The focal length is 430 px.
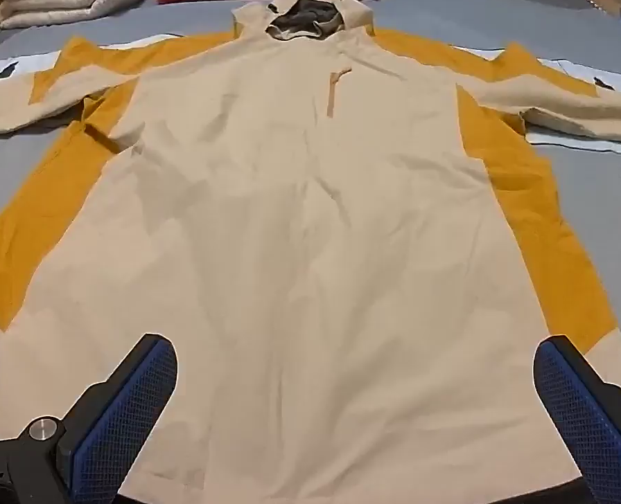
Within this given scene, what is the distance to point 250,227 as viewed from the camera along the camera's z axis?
13.68 inches

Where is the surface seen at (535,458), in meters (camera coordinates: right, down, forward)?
(0.142, 0.140, 0.230)

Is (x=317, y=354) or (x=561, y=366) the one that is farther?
(x=317, y=354)

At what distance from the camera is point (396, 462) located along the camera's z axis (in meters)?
0.243

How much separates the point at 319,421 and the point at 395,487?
6.4cm

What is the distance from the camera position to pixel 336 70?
2.008 feet

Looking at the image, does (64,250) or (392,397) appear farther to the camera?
(64,250)

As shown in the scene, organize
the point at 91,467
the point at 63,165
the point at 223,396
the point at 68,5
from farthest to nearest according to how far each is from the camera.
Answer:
the point at 68,5 → the point at 63,165 → the point at 223,396 → the point at 91,467

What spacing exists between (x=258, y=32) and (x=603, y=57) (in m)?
0.762

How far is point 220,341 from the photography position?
0.293m

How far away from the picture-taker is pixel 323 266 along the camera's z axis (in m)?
0.335

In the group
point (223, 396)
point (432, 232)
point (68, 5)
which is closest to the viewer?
point (223, 396)

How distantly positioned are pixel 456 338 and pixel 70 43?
30.25 inches

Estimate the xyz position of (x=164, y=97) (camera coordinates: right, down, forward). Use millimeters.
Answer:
(-206, -208, 542)

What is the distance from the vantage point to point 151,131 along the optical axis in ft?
1.425

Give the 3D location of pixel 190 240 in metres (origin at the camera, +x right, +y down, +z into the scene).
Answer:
(-0.101, -0.008, 0.352)

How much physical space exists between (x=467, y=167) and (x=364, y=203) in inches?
4.97

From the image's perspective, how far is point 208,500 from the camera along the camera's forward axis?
223mm

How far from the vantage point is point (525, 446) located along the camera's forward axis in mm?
238

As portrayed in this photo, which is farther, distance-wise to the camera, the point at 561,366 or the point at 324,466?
the point at 324,466

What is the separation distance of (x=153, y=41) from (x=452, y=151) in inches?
24.73

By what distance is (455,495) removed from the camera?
0.728 feet

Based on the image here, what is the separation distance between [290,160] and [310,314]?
0.651 feet
